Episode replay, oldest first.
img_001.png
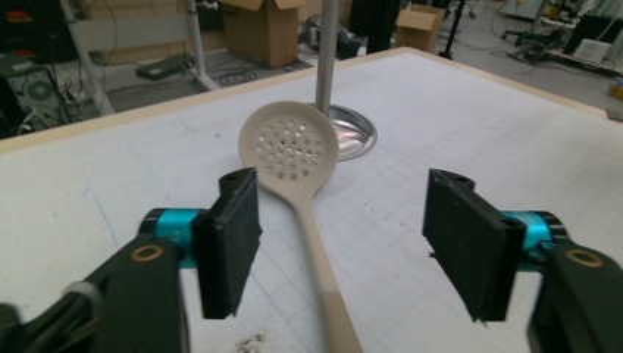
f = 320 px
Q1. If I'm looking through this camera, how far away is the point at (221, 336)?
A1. The camera is 204 mm from the point at (221, 336).

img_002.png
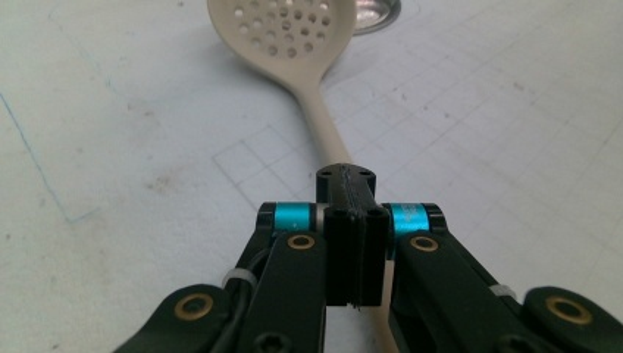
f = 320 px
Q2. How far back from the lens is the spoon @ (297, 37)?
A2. 222 mm or so.

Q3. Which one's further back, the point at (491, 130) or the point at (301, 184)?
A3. The point at (491, 130) is deeper.

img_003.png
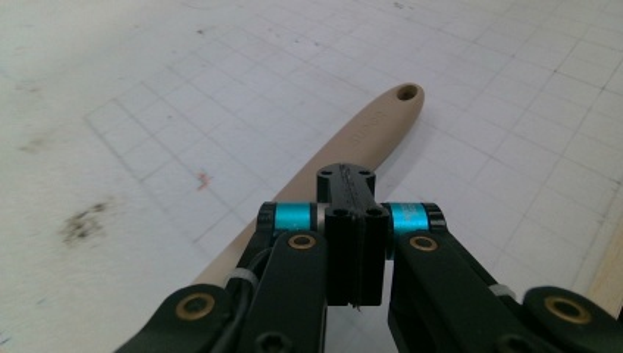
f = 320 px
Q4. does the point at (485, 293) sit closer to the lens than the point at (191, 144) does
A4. yes

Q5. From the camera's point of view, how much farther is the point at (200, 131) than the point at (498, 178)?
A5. by 32 mm

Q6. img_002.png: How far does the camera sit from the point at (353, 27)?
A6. Looks like 224 mm.

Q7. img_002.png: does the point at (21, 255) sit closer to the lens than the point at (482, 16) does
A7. yes

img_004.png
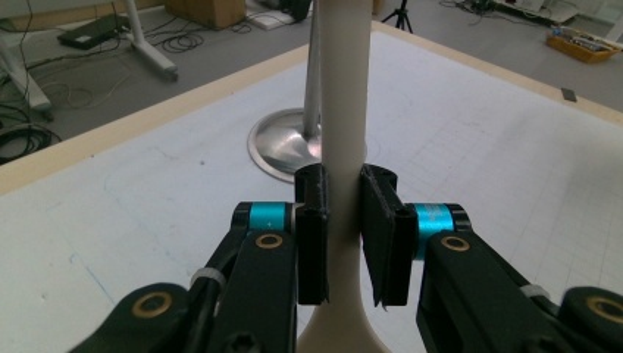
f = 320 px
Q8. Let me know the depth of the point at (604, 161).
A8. 441 mm, roughly.

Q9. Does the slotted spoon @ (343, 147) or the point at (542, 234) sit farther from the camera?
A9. I think the point at (542, 234).

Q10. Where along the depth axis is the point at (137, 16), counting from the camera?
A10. Around 1680 mm.

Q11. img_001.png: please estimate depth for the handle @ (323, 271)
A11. Looks like 248 mm.

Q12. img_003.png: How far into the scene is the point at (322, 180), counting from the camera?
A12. Approximately 91 mm.

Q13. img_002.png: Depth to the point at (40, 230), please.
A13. Roughly 142 mm.

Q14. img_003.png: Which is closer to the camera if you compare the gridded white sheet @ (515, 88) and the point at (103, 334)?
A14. Looks like the point at (103, 334).

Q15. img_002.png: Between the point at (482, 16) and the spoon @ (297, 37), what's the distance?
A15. About 195 mm, straight-line.

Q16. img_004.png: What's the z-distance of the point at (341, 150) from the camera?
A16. It's 92 mm away.

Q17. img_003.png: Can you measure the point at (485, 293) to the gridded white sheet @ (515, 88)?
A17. Best guess: 159 mm.

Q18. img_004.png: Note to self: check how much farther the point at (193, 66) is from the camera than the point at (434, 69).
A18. 1170 mm behind.

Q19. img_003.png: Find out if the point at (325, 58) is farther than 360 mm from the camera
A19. no

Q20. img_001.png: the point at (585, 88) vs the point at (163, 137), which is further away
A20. The farther one is the point at (585, 88).

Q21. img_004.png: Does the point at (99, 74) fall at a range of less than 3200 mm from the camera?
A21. yes

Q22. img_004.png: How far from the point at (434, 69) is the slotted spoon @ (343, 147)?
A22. Straight line: 571 mm.

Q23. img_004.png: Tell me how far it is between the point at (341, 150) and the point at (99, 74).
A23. Roughly 1955 mm in a straight line.

